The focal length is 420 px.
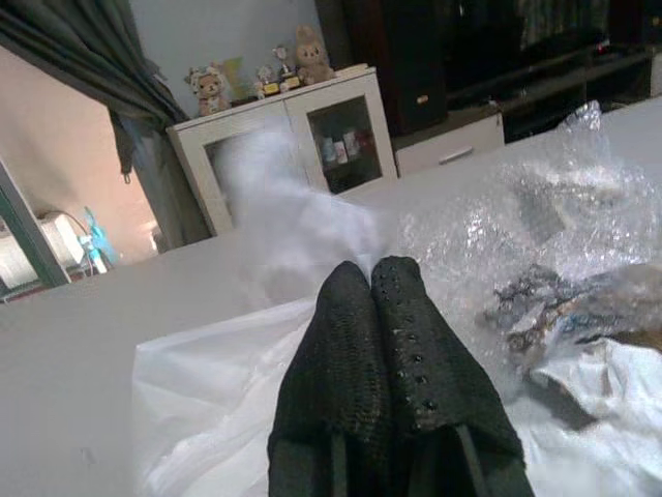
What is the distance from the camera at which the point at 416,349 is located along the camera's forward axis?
0.064m

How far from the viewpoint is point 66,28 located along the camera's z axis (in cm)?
115.3

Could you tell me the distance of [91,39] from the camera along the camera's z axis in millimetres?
1186

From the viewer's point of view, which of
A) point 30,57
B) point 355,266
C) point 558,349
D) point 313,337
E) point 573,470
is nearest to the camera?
point 313,337

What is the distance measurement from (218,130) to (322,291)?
1.183 metres

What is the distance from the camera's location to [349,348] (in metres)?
0.064

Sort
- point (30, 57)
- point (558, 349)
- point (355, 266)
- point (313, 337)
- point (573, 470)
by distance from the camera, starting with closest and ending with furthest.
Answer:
1. point (313, 337)
2. point (355, 266)
3. point (573, 470)
4. point (558, 349)
5. point (30, 57)

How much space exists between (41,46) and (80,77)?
0.355ft

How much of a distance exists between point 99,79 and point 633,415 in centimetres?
144.7

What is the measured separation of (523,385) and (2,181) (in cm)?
152.8

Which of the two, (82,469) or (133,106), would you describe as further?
(133,106)

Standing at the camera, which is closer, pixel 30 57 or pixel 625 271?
pixel 625 271

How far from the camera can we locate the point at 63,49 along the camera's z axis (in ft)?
3.828

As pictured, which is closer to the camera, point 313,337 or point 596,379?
point 313,337

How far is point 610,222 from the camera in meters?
0.263

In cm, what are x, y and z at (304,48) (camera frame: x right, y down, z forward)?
(-10.6, -69.4, 146.3)

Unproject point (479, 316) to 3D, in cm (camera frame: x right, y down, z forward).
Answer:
(8.9, 4.2, 25.8)

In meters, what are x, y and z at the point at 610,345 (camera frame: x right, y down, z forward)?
(0.132, 0.047, 0.199)

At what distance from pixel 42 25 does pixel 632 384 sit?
147.7 cm

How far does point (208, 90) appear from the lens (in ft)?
4.388

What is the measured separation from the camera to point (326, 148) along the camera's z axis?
53.56 inches

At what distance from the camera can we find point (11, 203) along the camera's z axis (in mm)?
1272

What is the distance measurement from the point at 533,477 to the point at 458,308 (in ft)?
0.398
